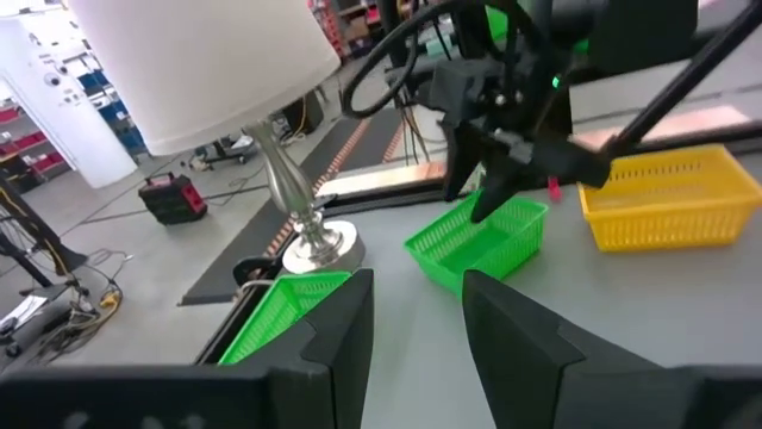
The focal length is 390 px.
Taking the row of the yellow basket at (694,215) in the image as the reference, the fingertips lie below it.
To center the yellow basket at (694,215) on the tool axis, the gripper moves 31 cm to the right and 8 cm down.
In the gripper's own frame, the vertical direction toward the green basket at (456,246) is down.
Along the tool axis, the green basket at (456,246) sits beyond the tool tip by 39 cm.
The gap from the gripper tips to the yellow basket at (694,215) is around 42 cm.
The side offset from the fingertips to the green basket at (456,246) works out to 9 cm to the right.
